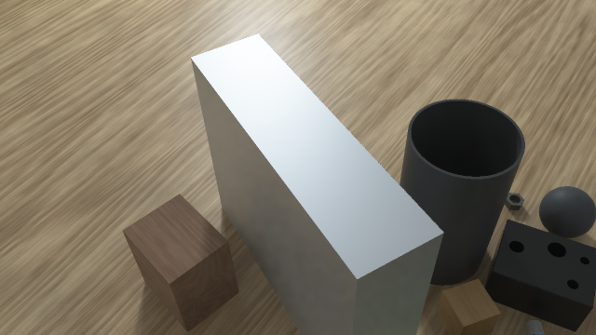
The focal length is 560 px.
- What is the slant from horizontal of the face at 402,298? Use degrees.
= 90
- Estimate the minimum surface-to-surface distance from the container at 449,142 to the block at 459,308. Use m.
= 0.014
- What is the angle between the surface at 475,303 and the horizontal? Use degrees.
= 0
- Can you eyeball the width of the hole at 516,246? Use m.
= 0.010
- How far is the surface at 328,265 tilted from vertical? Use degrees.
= 0
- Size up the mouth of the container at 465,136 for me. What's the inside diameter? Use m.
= 0.067
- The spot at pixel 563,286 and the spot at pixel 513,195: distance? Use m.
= 0.105
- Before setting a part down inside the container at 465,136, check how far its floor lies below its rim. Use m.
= 0.116
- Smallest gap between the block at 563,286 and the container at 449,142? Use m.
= 0.007
